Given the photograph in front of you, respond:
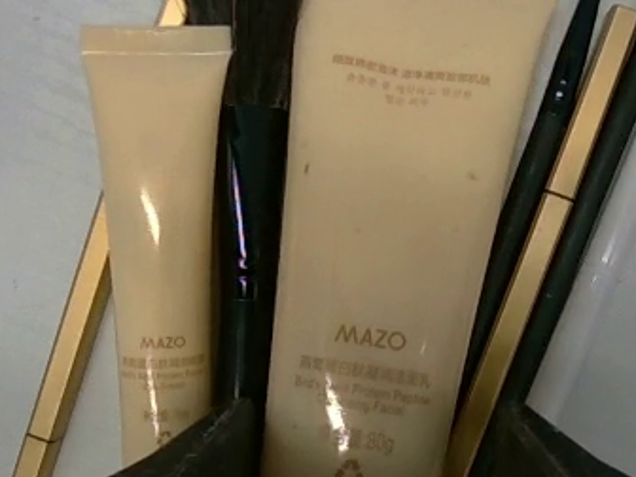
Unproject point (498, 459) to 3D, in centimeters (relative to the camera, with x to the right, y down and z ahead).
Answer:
(3.2, 3.8, 12.6)

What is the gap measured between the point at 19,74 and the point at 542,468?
5.35 inches

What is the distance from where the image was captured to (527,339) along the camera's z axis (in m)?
0.152

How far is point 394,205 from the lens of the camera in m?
0.137

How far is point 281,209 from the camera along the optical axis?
15.3cm

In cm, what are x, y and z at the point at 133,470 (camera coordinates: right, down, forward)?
(-2.6, 3.2, 10.4)

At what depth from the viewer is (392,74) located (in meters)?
0.142

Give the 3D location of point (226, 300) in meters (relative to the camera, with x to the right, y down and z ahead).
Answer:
(-0.018, 0.013, 0.153)

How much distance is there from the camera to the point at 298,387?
0.438 ft

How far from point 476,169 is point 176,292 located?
62 mm

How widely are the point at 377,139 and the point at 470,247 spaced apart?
2.6 centimetres

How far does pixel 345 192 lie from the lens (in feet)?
0.453

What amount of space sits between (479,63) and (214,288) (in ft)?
0.225

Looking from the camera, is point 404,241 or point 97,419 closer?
point 404,241

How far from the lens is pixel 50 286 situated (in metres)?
0.168

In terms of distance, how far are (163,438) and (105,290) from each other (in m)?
0.037

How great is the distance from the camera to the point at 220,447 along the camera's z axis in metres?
0.115

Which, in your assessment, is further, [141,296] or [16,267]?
[16,267]

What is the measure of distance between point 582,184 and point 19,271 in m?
0.123

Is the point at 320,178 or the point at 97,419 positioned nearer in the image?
the point at 320,178

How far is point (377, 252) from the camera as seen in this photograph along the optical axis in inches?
5.32
